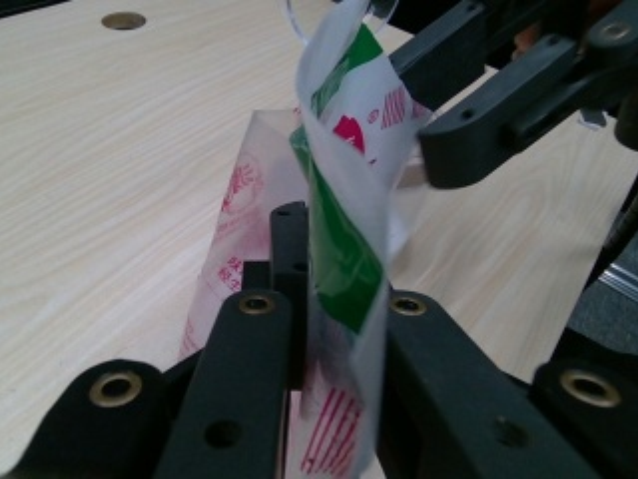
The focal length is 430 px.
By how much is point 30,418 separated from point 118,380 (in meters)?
0.188

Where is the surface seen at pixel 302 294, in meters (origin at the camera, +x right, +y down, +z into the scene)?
(-0.004, 0.011, 0.086)

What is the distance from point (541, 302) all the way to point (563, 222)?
90 mm

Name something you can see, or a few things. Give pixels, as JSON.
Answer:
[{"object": "bag", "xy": [355, 98]}]

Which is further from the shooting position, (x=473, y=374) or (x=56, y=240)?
(x=56, y=240)

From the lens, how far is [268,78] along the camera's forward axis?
432mm

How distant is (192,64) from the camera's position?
1.411ft

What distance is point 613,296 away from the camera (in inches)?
53.97

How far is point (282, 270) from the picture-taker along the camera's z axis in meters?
0.090

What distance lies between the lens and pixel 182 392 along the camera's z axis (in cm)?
6.6

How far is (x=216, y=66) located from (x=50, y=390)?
343mm

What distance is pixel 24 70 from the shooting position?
38.3 cm

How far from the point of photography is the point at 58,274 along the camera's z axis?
24.9 cm

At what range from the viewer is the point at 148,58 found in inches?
16.78

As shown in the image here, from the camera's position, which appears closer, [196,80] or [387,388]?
[387,388]

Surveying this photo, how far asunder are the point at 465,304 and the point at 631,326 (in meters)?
1.303

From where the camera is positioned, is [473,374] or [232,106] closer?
[473,374]

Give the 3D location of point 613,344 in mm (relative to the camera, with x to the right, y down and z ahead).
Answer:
(799, 286, 1254)
